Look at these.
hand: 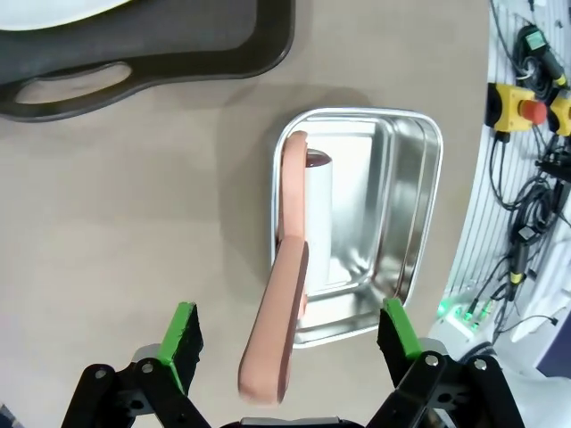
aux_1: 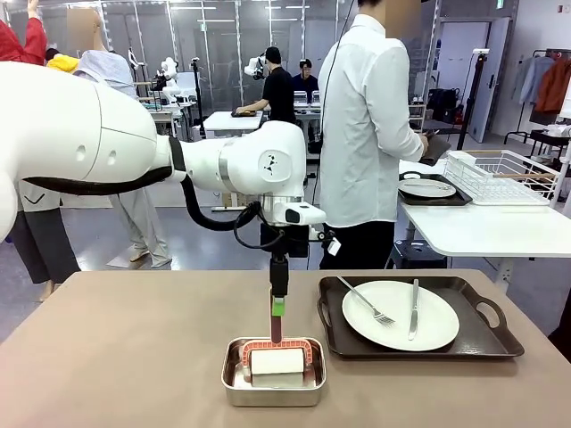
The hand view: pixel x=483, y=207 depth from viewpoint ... 55.4 centimetres
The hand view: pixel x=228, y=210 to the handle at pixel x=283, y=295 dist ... 11.4 centimetres
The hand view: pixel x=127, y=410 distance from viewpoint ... 8.8 centimetres
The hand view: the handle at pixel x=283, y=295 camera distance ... 15.1 centimetres
